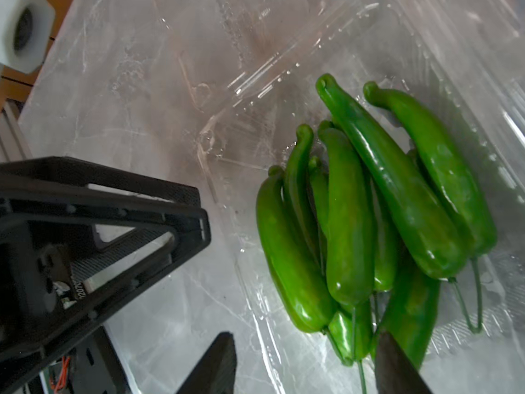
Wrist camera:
Q1. How far past the fingertips, in the pointing direction, is the small green pepper seen at [302, 287]?
A1. ~4.3 centimetres

Q2. Quick one: lateral offset from the jaws to the small green pepper seen at [302, 287]?
A2. left 0.2 centimetres

